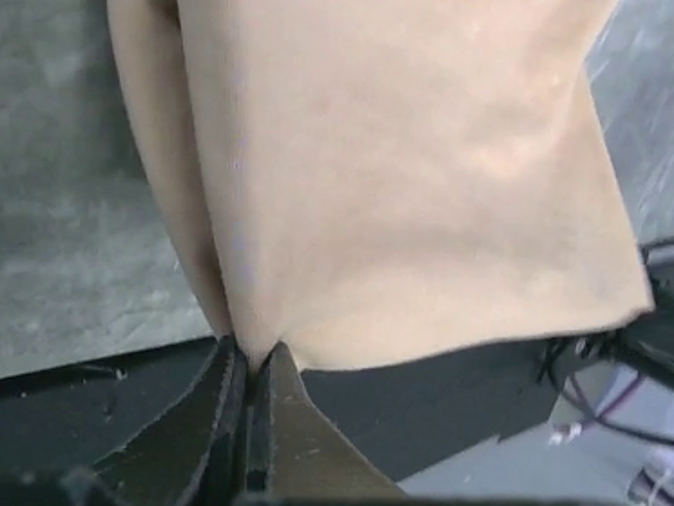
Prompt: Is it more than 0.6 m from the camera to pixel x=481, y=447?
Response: No.

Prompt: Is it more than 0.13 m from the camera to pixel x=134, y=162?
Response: Yes.

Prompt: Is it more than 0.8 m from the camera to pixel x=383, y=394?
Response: No.

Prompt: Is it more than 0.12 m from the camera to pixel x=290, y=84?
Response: Yes.

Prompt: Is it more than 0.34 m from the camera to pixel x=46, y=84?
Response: No.

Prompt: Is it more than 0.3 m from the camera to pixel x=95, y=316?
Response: No.

